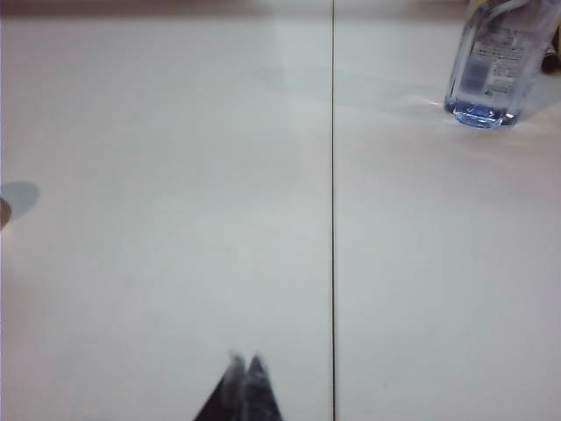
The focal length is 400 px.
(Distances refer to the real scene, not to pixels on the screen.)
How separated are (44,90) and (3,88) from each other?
1.85 inches

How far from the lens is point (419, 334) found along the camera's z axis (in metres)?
0.207

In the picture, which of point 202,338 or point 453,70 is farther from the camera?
point 453,70

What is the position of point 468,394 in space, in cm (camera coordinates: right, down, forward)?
(8.4, 8.5, 18.4)

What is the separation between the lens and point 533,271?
9.23 inches

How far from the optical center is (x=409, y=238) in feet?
0.835

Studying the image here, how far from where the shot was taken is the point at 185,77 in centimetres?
42.2

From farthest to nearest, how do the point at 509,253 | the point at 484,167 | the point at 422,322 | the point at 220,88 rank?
the point at 220,88, the point at 484,167, the point at 509,253, the point at 422,322

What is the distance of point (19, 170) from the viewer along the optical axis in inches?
12.19

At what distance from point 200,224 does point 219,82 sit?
0.205 m

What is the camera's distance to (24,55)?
465 mm

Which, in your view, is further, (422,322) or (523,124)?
(523,124)

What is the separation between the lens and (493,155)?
317 millimetres

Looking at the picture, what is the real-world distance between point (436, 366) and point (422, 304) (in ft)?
0.113

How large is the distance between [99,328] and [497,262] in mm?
229

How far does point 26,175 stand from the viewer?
0.305m

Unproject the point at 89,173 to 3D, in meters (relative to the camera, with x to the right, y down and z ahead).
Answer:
(-0.150, -0.028, 0.307)

